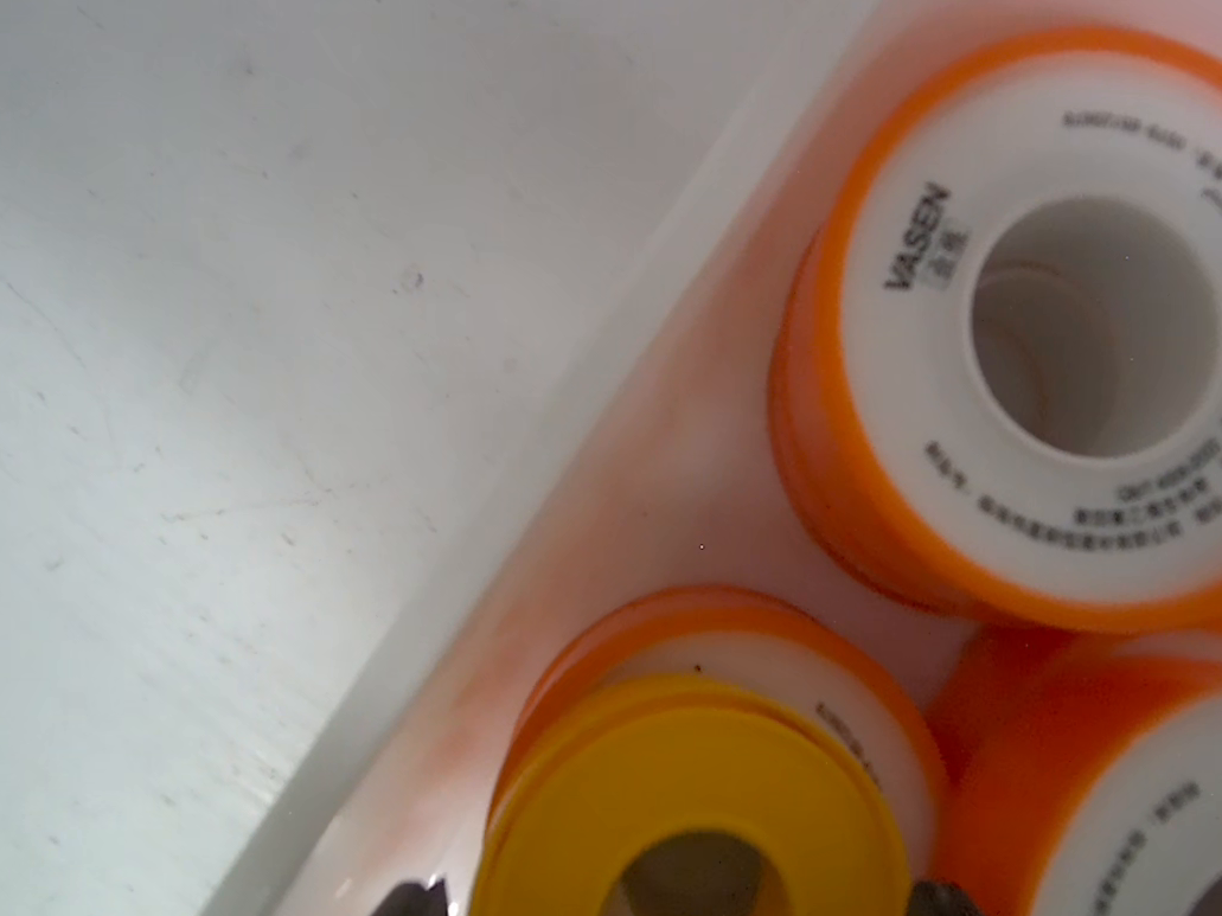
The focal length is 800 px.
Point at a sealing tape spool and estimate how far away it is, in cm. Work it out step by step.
Position in the image: (1133, 185)
Endpoints: (1018, 621), (1163, 40)
Span in pixels = sqrt((1163 - 1018)^2 + (621 - 40)^2) = 599 px
Actual span: about 7.1 cm
Depth = focal length * actual span / span in pixels = 800 * 7.1 / 599 = 9.5 cm
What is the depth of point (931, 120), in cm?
10.0
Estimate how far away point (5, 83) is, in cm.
14.2
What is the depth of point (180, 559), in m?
0.139
